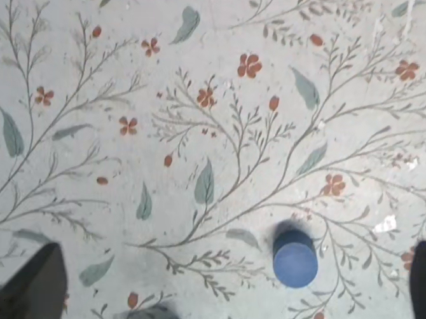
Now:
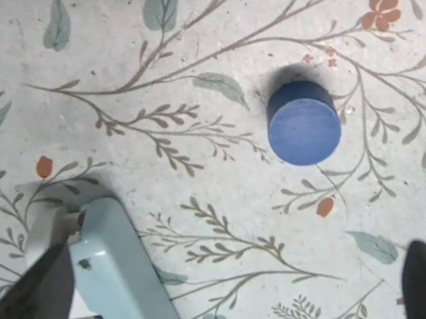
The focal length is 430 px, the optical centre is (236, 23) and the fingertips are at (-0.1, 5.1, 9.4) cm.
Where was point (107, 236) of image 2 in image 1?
out of view
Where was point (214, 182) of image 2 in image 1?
[242, 304]
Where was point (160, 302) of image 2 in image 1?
out of view
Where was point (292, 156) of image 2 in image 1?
[290, 282]
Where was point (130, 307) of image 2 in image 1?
out of view
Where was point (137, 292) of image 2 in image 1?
out of view
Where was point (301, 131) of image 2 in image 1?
[293, 264]
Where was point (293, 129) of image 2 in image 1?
[288, 263]
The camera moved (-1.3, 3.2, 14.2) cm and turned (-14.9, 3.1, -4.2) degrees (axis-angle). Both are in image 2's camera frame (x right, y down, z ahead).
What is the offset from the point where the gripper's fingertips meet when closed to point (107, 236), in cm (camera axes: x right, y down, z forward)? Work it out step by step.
In image 1: out of view, so can't triangulate
Estimated depth ≈ 18.6 cm
Right of the camera ≈ -5.6 cm
Down from the camera ≈ 8.6 cm
Offset = (right, down, depth) - fingertips = (-5.6, 8.6, 18.6) - (-0.1, 5.1, 9.4) = (-5.5, 3.5, 9.2) cm
Between the fingers? no
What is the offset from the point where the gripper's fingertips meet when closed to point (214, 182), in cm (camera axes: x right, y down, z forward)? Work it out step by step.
In image 1: (242, 304)
Lens distortion: small, but non-square pixels can throw off triangulation
Estimated depth ≈ 20.2 cm
Right of the camera ≈ -1.0 cm
Down from the camera ≈ 7.0 cm
Offset = (right, down, depth) - fingertips = (-1.0, 7.0, 20.2) - (-0.1, 5.1, 9.4) = (-0.9, 1.9, 10.8) cm
Between the fingers? no
